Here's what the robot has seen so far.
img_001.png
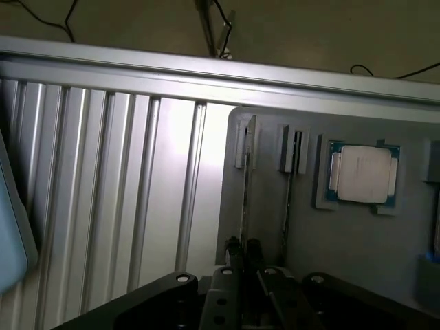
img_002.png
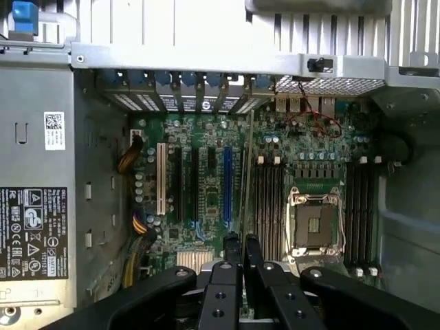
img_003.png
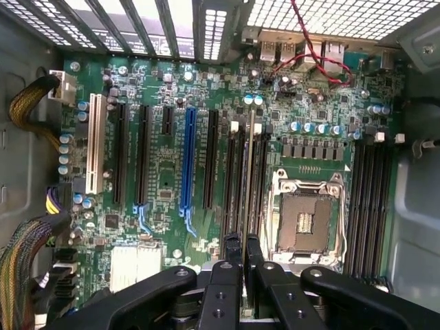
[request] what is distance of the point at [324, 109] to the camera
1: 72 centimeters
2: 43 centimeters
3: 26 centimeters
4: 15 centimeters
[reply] 3
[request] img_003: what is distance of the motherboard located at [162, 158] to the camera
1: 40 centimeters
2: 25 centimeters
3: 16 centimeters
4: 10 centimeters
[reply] 2
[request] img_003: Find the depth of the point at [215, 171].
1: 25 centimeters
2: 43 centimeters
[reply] 1
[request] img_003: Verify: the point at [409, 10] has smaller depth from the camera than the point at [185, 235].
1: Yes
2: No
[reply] 1
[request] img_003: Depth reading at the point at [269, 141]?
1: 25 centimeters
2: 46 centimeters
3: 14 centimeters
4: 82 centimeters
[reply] 1
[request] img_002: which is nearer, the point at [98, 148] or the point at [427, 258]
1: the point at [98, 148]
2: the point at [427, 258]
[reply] 1
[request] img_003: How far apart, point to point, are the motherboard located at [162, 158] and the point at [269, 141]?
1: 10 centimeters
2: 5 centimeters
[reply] 1
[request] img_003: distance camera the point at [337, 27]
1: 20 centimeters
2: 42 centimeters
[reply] 1
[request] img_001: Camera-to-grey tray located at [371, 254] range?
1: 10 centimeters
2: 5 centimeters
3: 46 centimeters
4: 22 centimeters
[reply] 4
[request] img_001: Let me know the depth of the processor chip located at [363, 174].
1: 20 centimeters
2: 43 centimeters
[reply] 1
